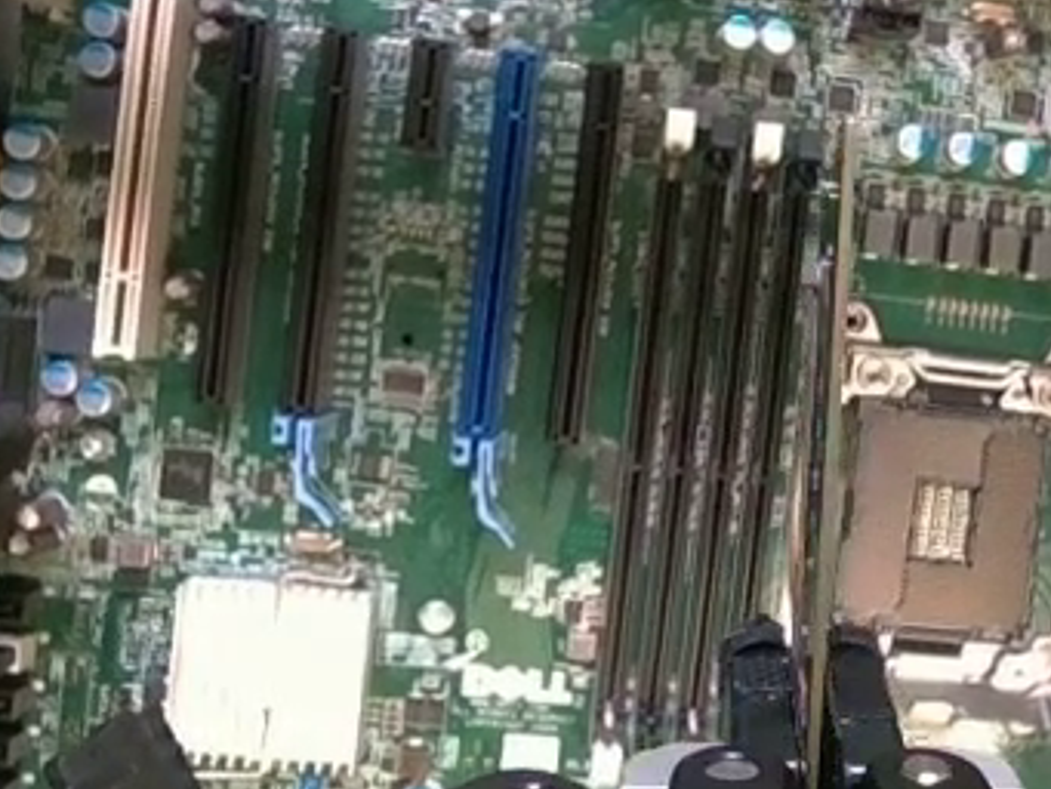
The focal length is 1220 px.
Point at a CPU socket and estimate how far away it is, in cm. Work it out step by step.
Pixel: (953, 506)
Edge pixels: (961, 718), (971, 355)
Apparent size = sqrt((971 - 961)^2 + (718 - 355)^2) = 363 px
Real size ≈ 8.9 cm
Depth = focal length * real size / apparent size = 1220 * 8.9 / 363 = 29.9 cm
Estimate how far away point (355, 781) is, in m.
0.29
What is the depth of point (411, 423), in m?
0.29
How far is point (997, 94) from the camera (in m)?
0.30
